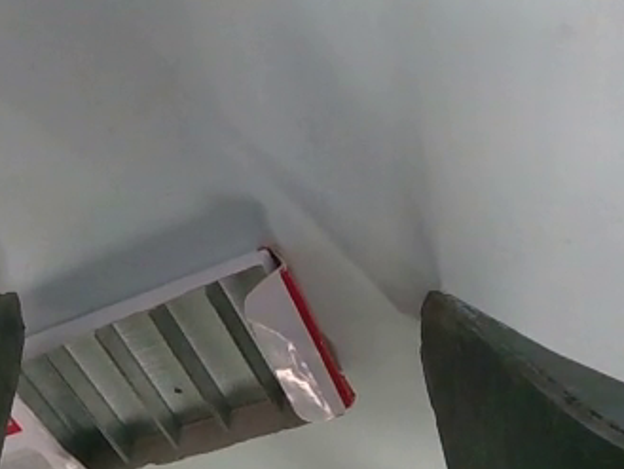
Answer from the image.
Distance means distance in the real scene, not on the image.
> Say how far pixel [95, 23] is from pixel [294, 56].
0.034 meters
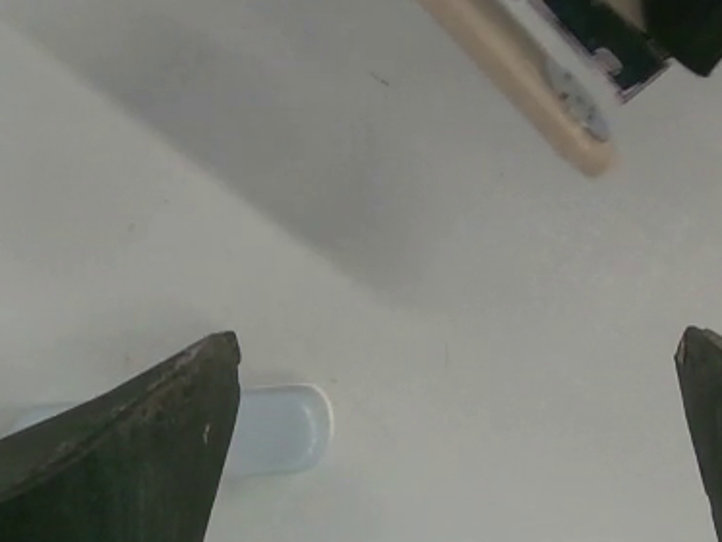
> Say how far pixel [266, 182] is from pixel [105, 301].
0.074 meters
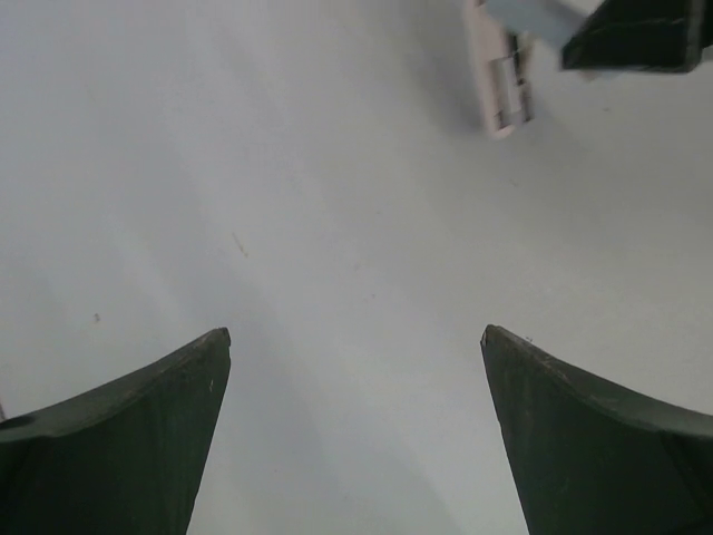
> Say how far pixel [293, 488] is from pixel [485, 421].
0.159 meters
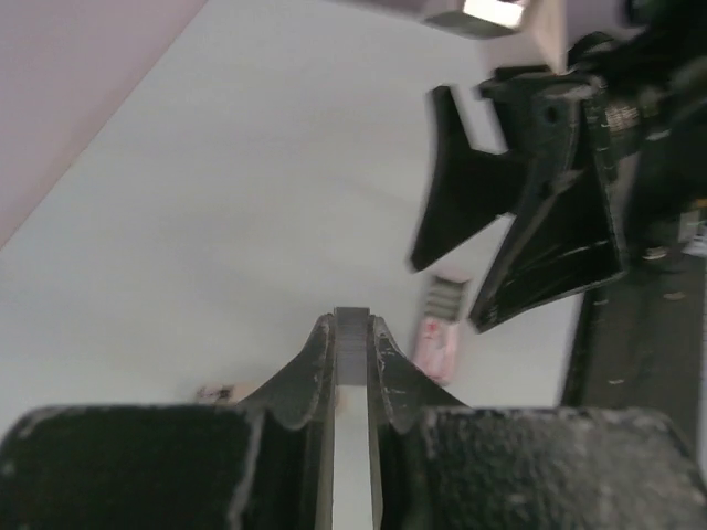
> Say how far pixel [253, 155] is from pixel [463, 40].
0.427 meters
